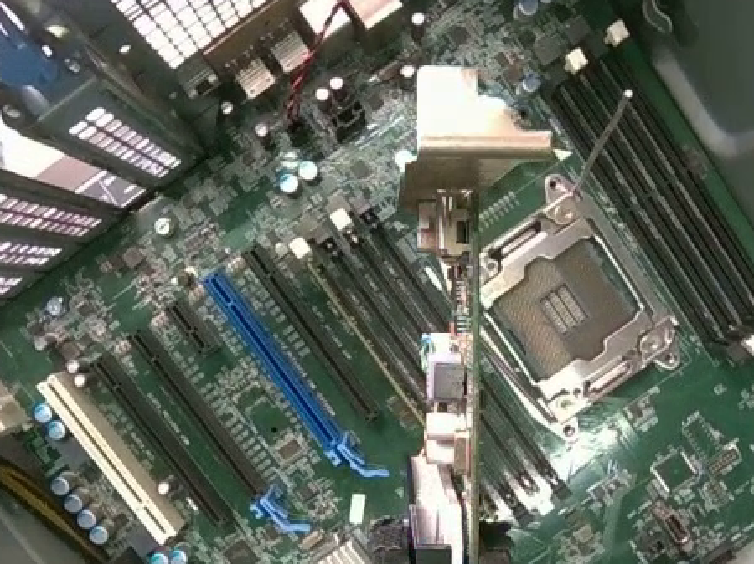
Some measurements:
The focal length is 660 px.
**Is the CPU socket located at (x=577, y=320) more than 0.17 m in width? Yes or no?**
no

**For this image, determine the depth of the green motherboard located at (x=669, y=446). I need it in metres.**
0.300 m

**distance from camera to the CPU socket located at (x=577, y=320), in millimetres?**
290 mm

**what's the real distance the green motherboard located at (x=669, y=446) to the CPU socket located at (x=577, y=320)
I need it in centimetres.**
7.3 cm

